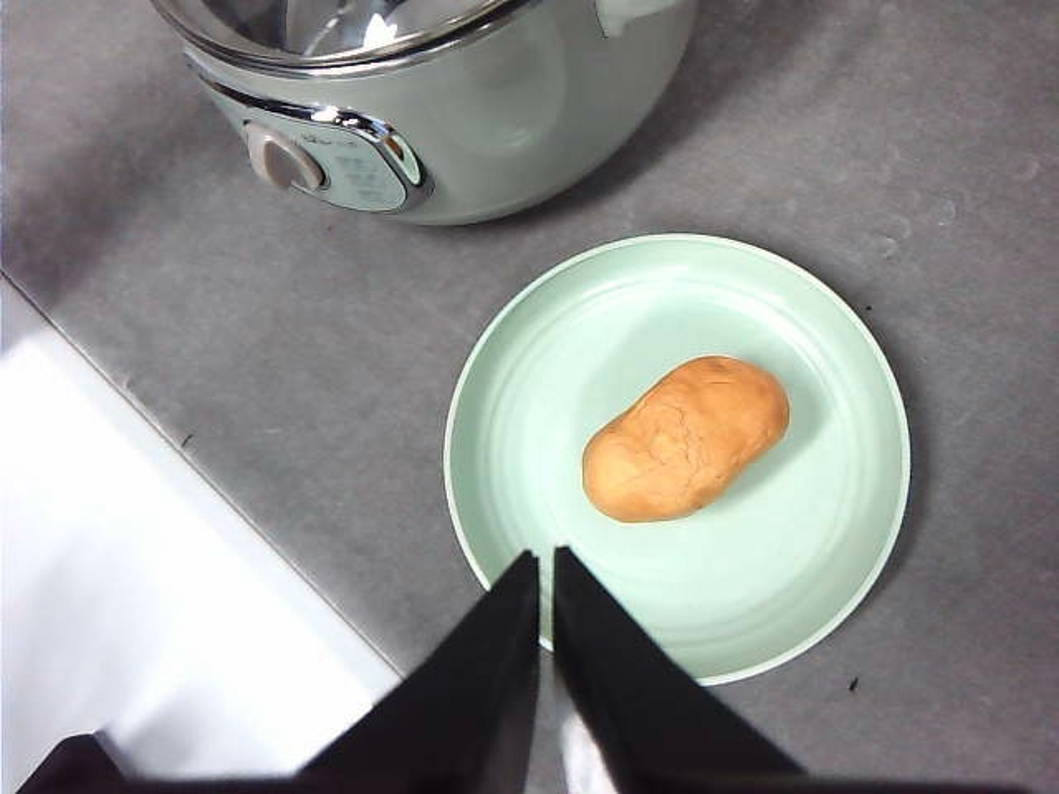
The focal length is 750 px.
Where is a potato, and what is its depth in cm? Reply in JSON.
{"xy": [687, 437], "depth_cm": 29.5}
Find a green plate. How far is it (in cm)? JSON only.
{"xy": [828, 331], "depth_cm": 33.3}
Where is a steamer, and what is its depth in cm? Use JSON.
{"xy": [498, 134], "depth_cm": 32.0}
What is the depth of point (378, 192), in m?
0.34
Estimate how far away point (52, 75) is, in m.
0.51
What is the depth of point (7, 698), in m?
0.39
